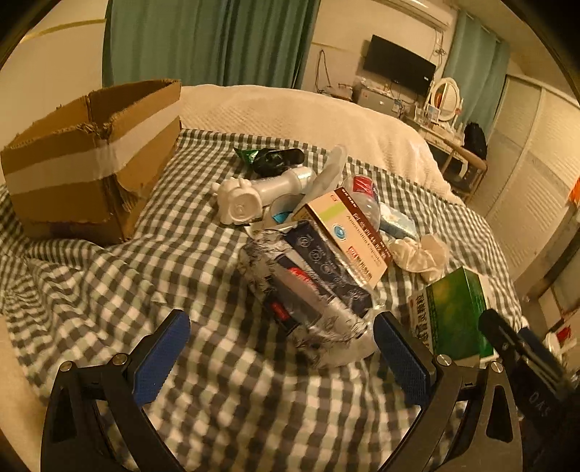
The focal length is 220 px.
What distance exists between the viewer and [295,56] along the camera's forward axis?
1.58 m

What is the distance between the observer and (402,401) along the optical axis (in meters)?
0.14

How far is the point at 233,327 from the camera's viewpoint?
0.573 feet

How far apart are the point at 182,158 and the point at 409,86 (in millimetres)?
2337

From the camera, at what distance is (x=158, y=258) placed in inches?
7.43

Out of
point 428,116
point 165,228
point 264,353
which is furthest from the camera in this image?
point 428,116

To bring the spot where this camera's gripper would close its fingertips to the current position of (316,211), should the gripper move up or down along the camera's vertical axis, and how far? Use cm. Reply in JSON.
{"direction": "up", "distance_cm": 6.8}

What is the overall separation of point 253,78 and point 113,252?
238.9 cm

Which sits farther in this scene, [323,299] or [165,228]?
[165,228]

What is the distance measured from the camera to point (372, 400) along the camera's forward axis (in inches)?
5.48

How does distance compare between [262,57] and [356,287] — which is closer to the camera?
[356,287]

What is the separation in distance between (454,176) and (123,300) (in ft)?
7.46

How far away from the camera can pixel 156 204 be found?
0.841 ft

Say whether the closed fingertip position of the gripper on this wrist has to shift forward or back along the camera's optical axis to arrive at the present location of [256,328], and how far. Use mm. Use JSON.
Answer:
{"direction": "forward", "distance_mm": 48}

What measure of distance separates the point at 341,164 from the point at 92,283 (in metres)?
0.32

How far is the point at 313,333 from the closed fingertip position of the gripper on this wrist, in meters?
0.04

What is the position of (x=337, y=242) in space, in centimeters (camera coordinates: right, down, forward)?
(5.0, -0.5, 19.3)

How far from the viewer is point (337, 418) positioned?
0.384ft

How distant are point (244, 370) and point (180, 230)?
0.17 m

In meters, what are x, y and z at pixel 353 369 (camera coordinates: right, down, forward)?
(0.060, 0.101, 0.160)

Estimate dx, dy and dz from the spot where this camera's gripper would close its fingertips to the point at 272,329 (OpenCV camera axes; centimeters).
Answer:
(-0.7, 3.3, 5.0)

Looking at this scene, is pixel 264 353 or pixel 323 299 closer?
pixel 323 299

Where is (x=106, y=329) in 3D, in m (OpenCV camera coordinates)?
(-0.144, 0.067, 0.133)

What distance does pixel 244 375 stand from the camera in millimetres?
134

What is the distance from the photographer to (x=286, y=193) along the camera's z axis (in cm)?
29.1

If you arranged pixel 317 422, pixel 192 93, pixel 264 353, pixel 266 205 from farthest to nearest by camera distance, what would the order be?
pixel 192 93 → pixel 266 205 → pixel 264 353 → pixel 317 422

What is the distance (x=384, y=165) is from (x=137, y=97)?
0.54 metres
